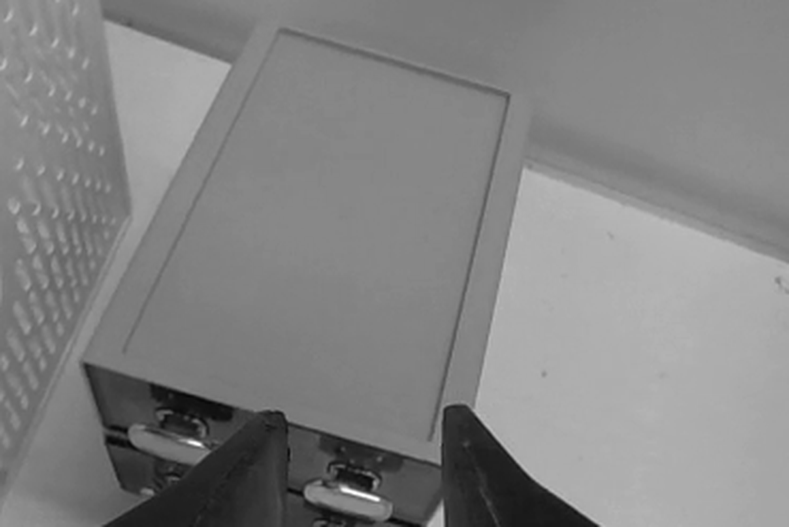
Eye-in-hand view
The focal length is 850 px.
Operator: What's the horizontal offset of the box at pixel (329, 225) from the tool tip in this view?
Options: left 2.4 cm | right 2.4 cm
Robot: left 2.4 cm
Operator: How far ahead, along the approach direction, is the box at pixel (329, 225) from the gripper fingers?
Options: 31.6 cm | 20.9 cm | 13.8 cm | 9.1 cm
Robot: 20.9 cm
